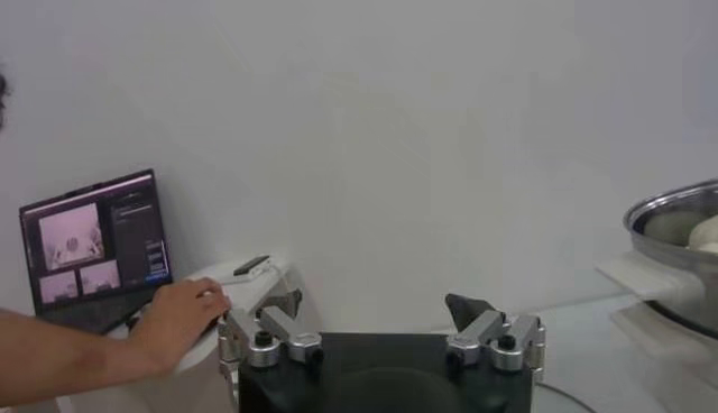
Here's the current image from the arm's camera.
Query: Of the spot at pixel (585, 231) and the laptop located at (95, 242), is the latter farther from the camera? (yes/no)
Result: Yes.
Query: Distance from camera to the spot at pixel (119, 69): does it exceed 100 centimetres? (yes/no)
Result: No.
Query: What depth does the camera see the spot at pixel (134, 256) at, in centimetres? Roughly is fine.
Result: Approximately 76 centimetres.
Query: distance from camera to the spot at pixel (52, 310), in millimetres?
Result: About 806 millimetres from the camera.
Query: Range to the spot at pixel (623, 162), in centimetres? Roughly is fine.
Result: 61 centimetres or so.
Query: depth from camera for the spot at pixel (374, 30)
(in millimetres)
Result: Estimated at 645 millimetres.
